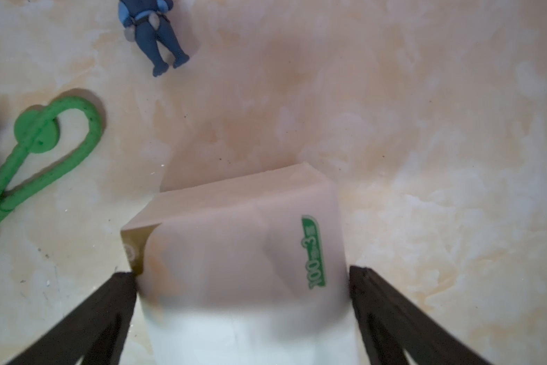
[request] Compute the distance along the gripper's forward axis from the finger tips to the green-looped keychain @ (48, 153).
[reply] It's 5.8 cm.
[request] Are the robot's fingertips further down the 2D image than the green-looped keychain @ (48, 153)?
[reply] Yes.
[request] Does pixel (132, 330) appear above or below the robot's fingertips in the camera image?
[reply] In the camera image, pixel (132, 330) is below the robot's fingertips.
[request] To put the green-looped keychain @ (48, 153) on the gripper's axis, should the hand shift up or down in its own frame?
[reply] The gripper should go up.
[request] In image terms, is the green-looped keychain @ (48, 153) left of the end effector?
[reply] yes
